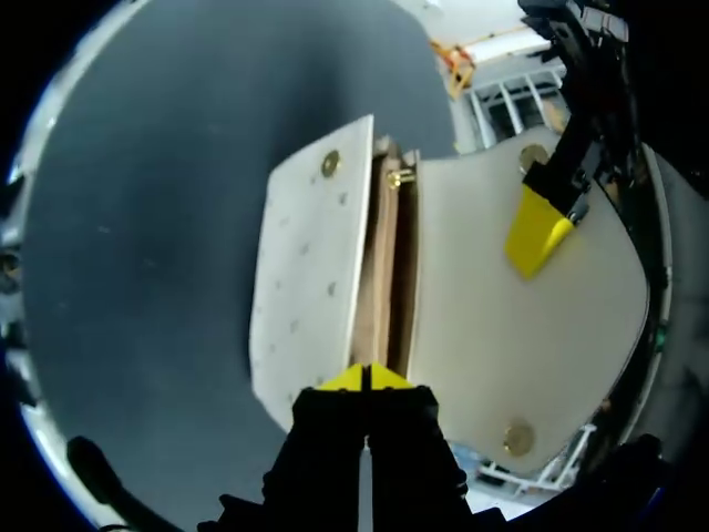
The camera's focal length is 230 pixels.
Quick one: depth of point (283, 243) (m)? About 0.163 m.
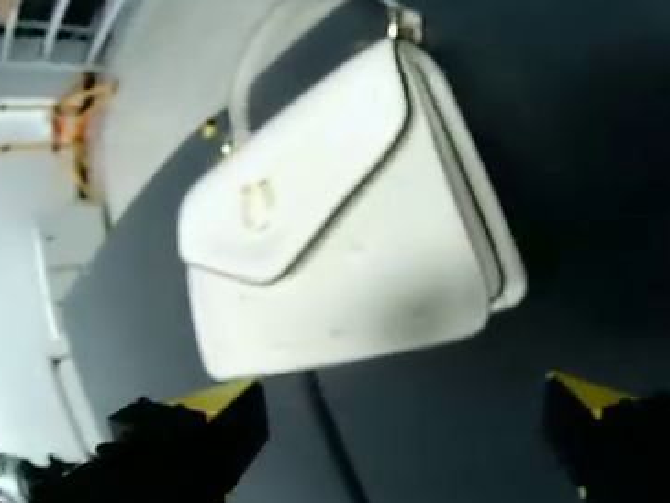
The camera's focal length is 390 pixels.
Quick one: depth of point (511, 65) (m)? About 0.162 m.
